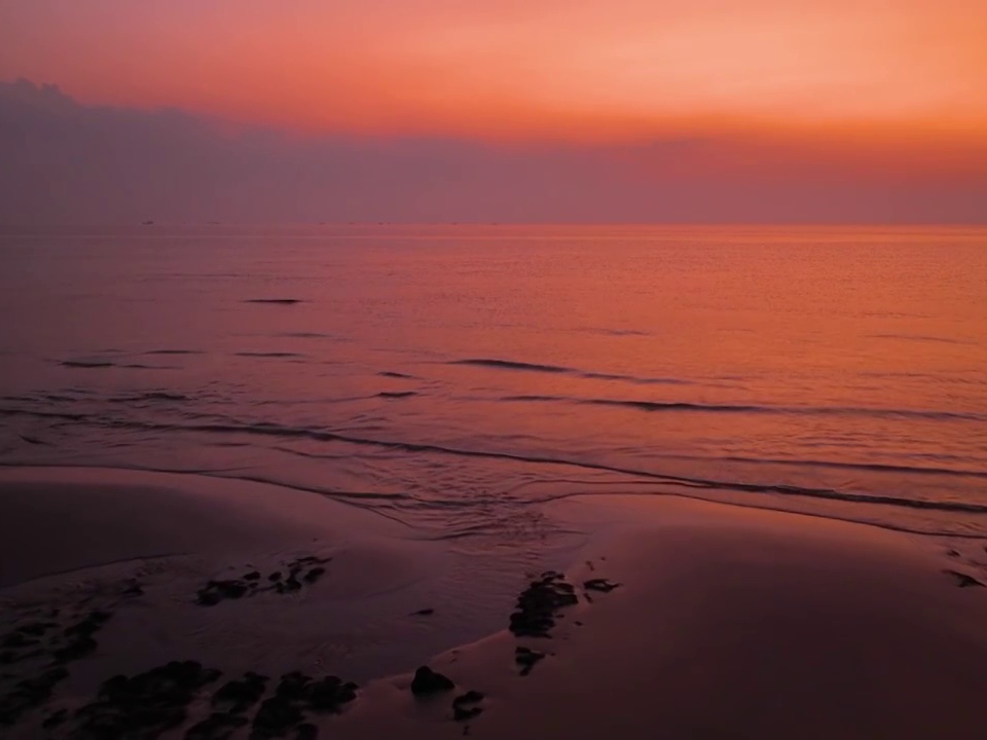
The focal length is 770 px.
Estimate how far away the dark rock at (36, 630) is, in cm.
680.1
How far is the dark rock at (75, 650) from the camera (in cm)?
644.9
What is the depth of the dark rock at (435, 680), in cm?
601.6
